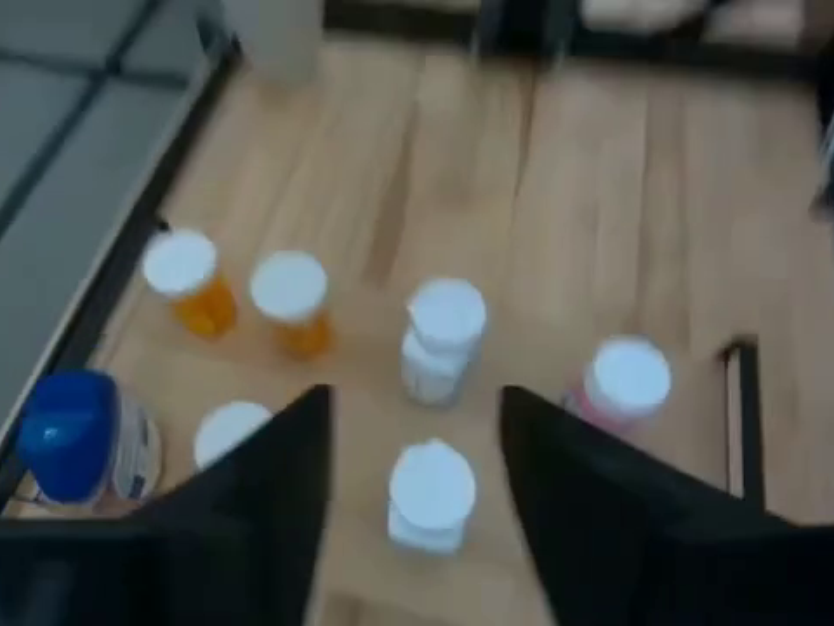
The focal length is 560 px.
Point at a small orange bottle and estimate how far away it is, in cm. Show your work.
Position in the image: (183, 275)
Edge pixels: (157, 236), (232, 325)
Apparent size = sqrt((232 - 157)^2 + (325 - 236)^2) = 116 px
Physical size: about 7.7 cm
Distance from the camera = focal length * physical size / apparent size = 560 * 7.7 / 116 = 37.2 cm
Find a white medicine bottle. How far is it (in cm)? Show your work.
Position in the image: (445, 331)
Edge pixels: (405, 335), (477, 348)
Apparent size = sqrt((477 - 405)^2 + (348 - 335)^2) = 73 px
Physical size: about 4.3 cm
Distance from the camera = focal length * physical size / apparent size = 560 * 4.3 / 73 = 33.0 cm
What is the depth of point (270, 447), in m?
0.076
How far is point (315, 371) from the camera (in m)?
0.378
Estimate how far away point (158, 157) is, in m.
0.654
